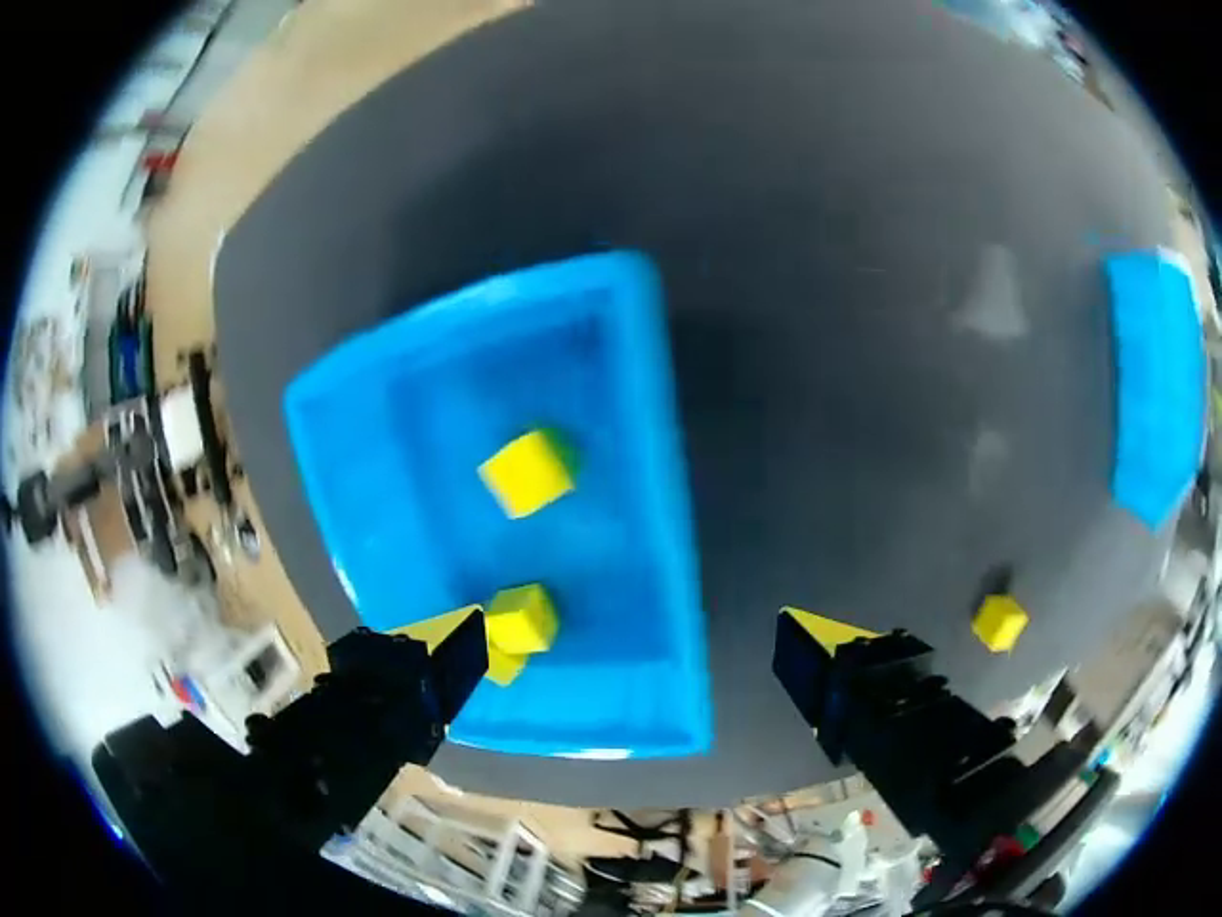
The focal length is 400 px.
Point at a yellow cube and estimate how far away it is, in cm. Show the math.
Pixel: (527, 476)
Edges: (495, 496), (563, 450)
Size in pixels = √((563 - 495)² + (496 - 450)²) = 82 px
True size ≈ 3.8 cm
Depth = focal length × true size / size in pixels = 400 × 3.8 / 82 = 18.5 cm
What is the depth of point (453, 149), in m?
0.156
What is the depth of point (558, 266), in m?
0.112
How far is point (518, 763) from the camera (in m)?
0.296
